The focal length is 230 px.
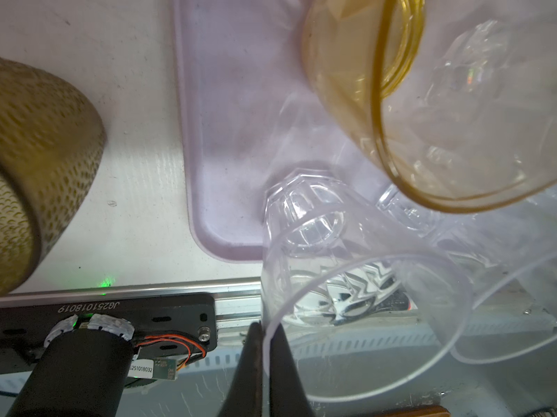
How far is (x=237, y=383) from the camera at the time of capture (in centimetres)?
6.4

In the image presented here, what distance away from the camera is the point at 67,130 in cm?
8.5

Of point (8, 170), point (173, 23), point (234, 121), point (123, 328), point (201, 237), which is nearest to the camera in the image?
point (8, 170)

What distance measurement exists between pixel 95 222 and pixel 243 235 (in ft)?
0.330

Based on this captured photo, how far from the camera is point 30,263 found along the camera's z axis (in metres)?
0.070

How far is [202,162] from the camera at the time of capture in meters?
0.140

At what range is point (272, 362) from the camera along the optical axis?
72mm

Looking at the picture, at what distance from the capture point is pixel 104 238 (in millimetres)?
156

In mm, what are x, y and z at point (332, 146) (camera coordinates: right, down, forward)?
(35, -38, 153)

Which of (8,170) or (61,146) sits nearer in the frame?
(8,170)

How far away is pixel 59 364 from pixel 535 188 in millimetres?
258

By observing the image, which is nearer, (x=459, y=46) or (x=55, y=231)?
(x=55, y=231)

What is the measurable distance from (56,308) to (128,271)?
0.208ft

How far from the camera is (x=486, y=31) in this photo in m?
0.136

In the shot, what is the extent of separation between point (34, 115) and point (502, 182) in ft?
0.493

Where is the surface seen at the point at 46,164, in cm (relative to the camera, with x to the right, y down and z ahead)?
(-7.5, -1.3, 7.0)

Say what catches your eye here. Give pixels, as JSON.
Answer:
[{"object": "clear glass", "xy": [326, 231]}]

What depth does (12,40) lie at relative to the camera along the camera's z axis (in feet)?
0.317
